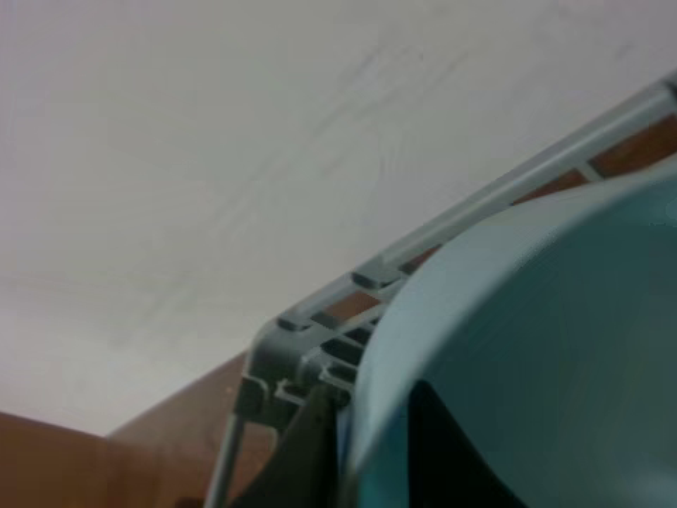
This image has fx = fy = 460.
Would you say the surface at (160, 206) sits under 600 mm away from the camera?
yes

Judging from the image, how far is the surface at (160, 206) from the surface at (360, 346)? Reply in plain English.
The straight-line distance between the surface at (160, 206) and the surface at (360, 346) is 229 mm.

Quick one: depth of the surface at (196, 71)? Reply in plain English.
The distance between the camera and the surface at (196, 71) comes out to 317 mm.

